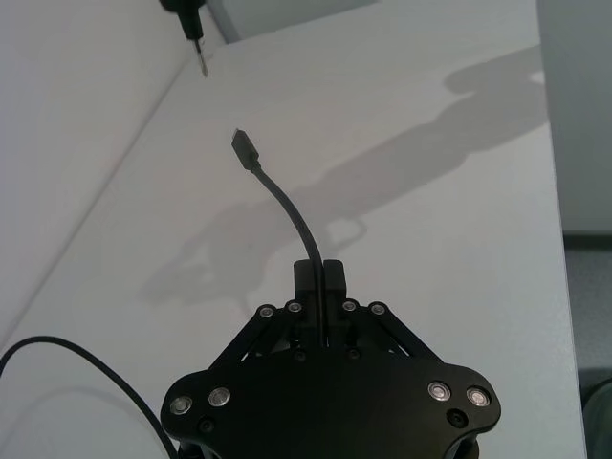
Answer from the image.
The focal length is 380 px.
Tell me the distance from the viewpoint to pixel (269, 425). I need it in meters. The depth is 0.094 m.
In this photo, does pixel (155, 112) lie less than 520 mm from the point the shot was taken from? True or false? False
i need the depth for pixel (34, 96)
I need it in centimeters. 45.9 cm from the camera.
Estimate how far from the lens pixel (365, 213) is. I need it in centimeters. That's 36.0 cm.
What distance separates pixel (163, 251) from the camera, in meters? It's 0.420 m away.
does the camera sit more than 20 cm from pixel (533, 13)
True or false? True
